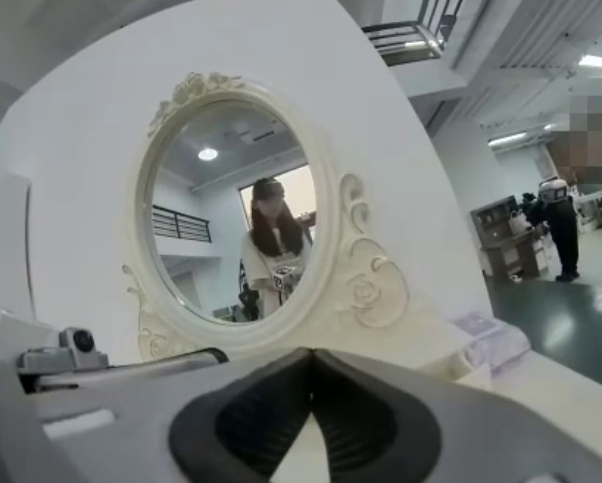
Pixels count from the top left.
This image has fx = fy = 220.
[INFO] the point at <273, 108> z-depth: 0.468 m.
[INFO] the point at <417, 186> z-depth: 0.441 m.
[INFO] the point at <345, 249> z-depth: 0.418 m.
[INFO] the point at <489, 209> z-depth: 2.768 m.
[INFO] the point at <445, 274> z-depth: 0.414 m.
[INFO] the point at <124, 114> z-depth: 0.573 m.
